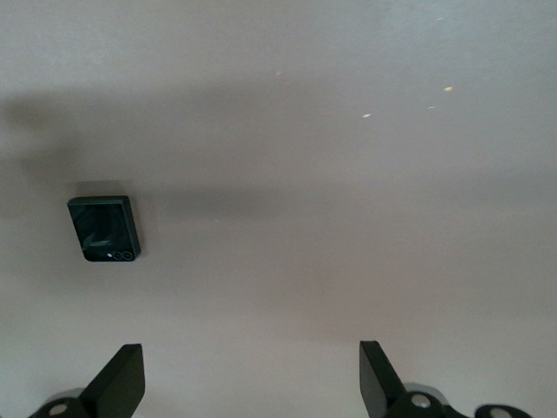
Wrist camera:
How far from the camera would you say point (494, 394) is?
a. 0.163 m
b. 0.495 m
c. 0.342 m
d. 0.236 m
b
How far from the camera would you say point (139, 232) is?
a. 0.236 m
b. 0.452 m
b
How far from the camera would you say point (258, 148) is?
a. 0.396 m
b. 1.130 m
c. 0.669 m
a
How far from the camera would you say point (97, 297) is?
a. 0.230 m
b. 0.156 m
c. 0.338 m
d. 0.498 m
d
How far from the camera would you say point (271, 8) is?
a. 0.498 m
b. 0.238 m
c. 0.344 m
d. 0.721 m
c
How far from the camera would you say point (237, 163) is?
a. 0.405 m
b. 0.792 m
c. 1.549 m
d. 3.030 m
a
